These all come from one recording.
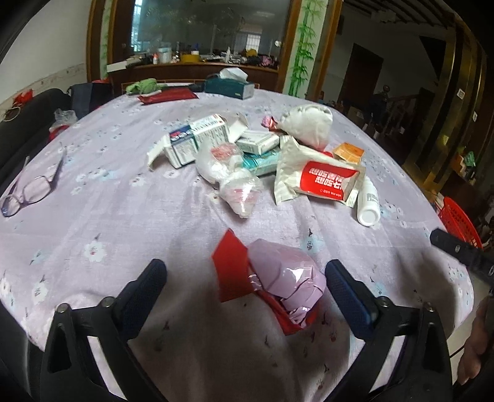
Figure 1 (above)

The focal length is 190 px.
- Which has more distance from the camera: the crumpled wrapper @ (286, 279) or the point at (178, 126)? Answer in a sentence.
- Looking at the point at (178, 126) and the crumpled wrapper @ (286, 279), the one further back is the point at (178, 126).
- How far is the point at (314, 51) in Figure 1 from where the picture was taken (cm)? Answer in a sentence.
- Judging by eye, the point at (314, 51) in Figure 1 is 91.1cm from the camera.
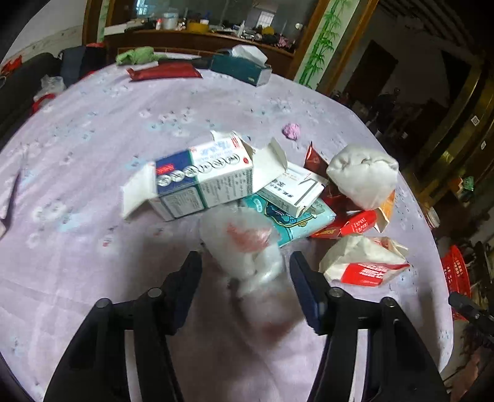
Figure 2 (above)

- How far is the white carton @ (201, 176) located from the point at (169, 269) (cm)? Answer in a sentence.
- The estimated distance from the point at (169, 269) to the white carton @ (201, 176) is 6.9cm.
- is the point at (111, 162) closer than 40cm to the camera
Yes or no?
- Yes.
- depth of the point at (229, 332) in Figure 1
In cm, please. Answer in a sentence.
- Judging by eye, the point at (229, 332) in Figure 1 is 10.0cm from the camera.
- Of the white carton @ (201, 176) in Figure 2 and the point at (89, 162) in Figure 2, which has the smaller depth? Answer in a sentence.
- Comparing the white carton @ (201, 176) in Figure 2 with the point at (89, 162) in Figure 2, the nearer to the camera is the white carton @ (201, 176) in Figure 2.
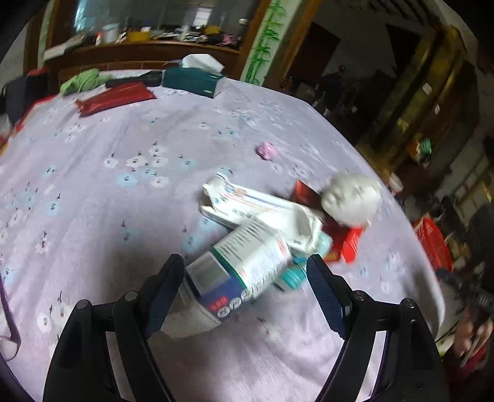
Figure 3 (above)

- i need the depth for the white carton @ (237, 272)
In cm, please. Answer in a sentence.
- From where the picture was taken, the white carton @ (237, 272) is about 10.9cm away.
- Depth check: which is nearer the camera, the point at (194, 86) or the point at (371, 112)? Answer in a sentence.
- Comparing how far the point at (194, 86) and the point at (371, 112) are from the camera, the nearer is the point at (194, 86).
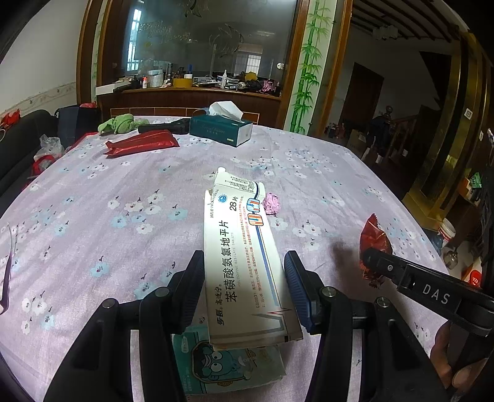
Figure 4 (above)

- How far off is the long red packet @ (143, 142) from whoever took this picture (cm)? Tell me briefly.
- The long red packet @ (143, 142) sits 36.3cm from the camera.
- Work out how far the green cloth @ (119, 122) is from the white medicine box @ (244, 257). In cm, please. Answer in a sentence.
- A string stretched from the green cloth @ (119, 122) to the white medicine box @ (244, 257) would measure 53.8cm.
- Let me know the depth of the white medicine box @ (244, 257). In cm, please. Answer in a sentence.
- In this image, the depth of the white medicine box @ (244, 257) is roughly 11.5cm.
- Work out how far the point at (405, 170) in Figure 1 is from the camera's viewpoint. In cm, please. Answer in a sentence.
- Relative to the camera, the point at (405, 170) in Figure 1 sits at a depth of 159.2cm.
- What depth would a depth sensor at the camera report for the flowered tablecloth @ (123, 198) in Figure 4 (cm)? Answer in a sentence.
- The distance from the camera to the flowered tablecloth @ (123, 198) in Figure 4 is 23.7cm.
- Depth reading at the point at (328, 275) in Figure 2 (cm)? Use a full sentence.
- The camera's distance to the point at (328, 275) in Figure 2 comes out to 13.0cm.
